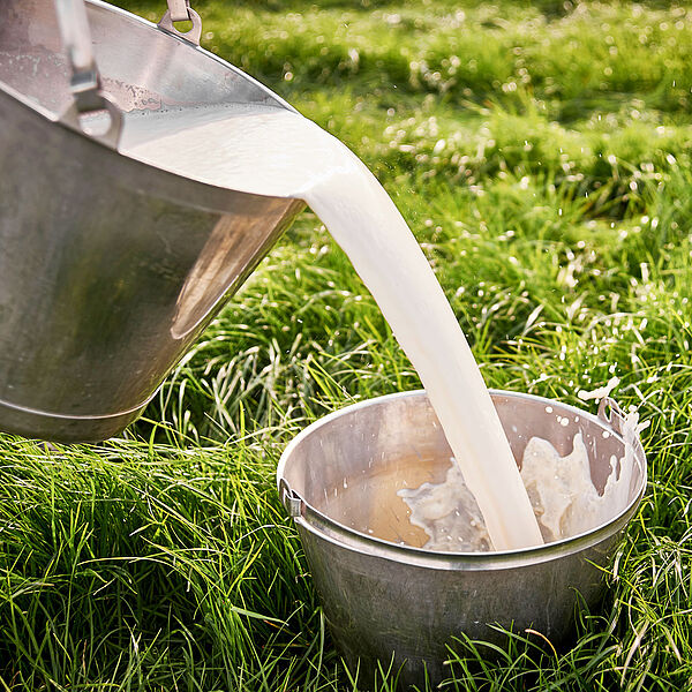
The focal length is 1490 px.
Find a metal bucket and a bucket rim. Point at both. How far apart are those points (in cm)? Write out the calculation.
Metal bucket: pixel (419, 578), depth ≈ 119.3 cm
Bucket rim: pixel (450, 558), depth ≈ 117.9 cm
Offset in the image plane ≈ 3.0 cm
Depth offset = 119.3 − 117.9 = 1.4 cm
Straight-line distance = √(offset in the image plane² + depth offset²) = √(3.0² + 1.4²) = 3.3 cm
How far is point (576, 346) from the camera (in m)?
1.72
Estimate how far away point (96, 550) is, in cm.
145.5
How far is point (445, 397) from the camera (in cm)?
130.5
